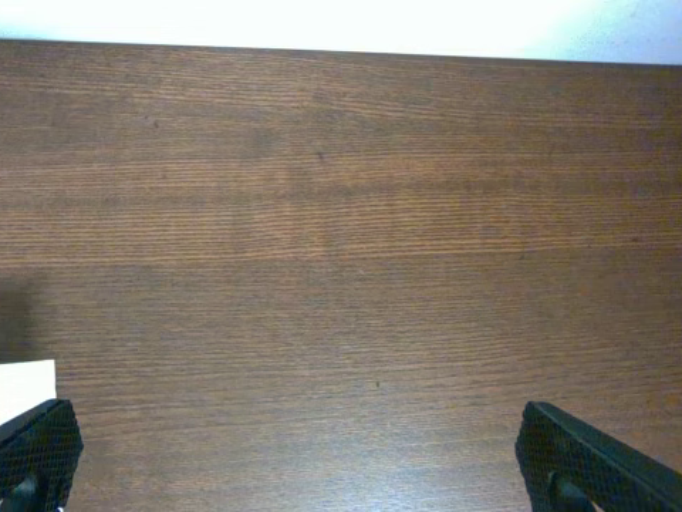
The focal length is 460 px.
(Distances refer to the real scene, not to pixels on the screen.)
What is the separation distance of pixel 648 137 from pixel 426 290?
0.231m

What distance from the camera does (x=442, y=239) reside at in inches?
13.23

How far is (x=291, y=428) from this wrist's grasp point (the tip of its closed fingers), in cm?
21.2

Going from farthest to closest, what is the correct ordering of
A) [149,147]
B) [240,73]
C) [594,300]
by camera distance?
[594,300], [240,73], [149,147]

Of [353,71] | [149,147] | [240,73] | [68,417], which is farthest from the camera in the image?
[353,71]

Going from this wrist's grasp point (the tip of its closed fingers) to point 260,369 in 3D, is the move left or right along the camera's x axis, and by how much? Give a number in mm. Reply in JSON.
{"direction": "left", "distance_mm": 42}

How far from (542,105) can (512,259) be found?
0.126 metres

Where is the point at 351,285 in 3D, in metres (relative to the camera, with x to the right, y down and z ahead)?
(0.006, 0.020, 0.315)

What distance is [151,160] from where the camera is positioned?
292mm

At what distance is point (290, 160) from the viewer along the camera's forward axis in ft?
1.036

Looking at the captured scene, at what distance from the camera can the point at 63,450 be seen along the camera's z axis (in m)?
0.084

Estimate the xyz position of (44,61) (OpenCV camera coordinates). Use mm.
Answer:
(-195, -128, 283)

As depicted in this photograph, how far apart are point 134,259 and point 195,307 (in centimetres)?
5.0

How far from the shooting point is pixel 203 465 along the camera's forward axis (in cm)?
27.5

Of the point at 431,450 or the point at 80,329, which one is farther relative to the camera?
the point at 431,450

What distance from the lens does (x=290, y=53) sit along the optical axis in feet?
1.072

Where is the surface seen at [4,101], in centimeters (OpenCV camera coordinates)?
(-21.6, -10.0, 27.3)

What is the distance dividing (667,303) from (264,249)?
308mm

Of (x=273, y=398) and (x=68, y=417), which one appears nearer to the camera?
(x=68, y=417)

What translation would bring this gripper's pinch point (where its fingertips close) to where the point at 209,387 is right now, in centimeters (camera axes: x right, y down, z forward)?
(-7.2, 4.8, 18.8)

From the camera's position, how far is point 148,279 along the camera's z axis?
0.282m

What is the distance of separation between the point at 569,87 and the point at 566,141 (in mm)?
46

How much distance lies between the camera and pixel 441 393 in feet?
1.049

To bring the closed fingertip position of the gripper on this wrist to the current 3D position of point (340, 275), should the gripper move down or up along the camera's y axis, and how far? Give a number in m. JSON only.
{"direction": "up", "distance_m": 0.022}

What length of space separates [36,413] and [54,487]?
1.6 centimetres

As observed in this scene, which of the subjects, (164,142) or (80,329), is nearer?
(80,329)

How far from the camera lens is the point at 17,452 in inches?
2.76
